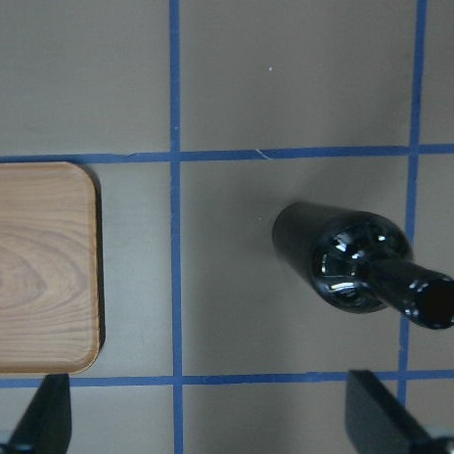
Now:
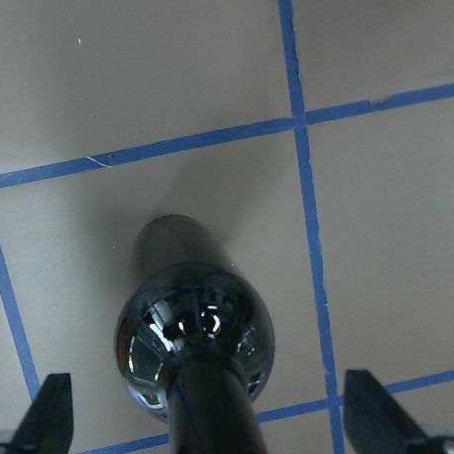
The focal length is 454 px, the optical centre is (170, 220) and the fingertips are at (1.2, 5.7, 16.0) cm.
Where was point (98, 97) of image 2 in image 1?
[272, 109]
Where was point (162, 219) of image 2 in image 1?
[302, 203]
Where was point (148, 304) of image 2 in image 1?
[332, 236]
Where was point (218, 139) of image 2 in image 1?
[352, 153]
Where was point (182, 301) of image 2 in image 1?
[358, 231]
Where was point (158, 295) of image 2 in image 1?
[339, 230]
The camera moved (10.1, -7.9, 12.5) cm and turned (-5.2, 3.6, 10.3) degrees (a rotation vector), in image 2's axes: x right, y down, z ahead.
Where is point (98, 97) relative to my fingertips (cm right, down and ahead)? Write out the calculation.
In image 1: (272, 109)
Lens distortion: small
Corrected for the turn = (272, 109) rotated by (5.2, -3.6, -10.3) degrees = (220, 51)
Parallax in x = 220 - 98 = 122 px
Pixels from centre = 220 - 170 = 50 px
Depth = (focal length × move right - pixels from centre × move ahead) / parallax = (454 × 10.1 - 50 × 12.5) / 122 = (4585.4 - 625) / 122 = 3960.4 / 122 = 32.5 cm
Right of the camera = (x - centre x) × depth / focal length = (98 - 170) × 32.5 / 454 = -5.2 cm
Down from the camera = (y - centre y) × depth / focal length = (97 - 220) × 32.5 / 454 = -8.8 cm
Offset = (right, down, depth) - fingertips = (-5.2, -8.8, 32.5) - (1.2, 5.7, 16.0) = (-6.4, -14.5, 16.5) cm
Would the fingertips close on that exact spot? no
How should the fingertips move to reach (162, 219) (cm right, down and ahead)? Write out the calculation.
In image 1: (302, 203)
Lens distortion: small
Corrected for the turn = (302, 203) rotated by (5.2, -3.6, -10.3) degrees = (264, 142)
Parallax in x = 264 - 162 = 102 px
Pixels from centre = 264 - 170 = 94 px
Depth = (focal length × move right - pixels from centre × move ahead) / parallax = (454 × 10.1 - 94 × 12.5) / 102 = (4585.4 - 1175) / 102 = 3410.4 / 102 = 33.4 cm
Right of the camera = (x - centre x) × depth / focal length = (162 - 170) × 33.4 / 454 = -0.6 cm
Down from the camera = (y - centre y) × depth / focal length = (219 - 220) × 33.4 / 454 = -0.1 cm
Offset = (right, down, depth) - fingertips = (-0.6, -0.1, 33.4) - (1.2, 5.7, 16.0) = (-1.8, -5.8, 17.4) cm
Would the fingertips close on that exact spot? no
